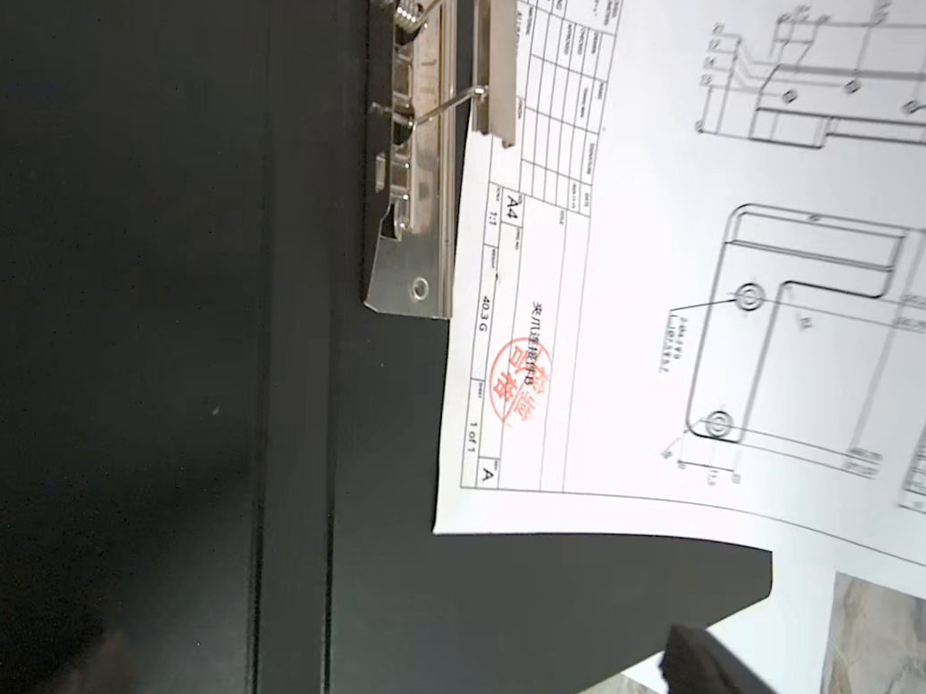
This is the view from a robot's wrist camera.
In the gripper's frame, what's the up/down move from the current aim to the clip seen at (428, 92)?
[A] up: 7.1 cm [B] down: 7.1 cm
[A] up: 7.1 cm
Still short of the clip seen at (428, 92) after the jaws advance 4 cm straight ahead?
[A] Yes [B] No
[A] Yes
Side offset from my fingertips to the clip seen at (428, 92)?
right: 0.8 cm
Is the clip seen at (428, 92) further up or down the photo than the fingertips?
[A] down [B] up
[B] up
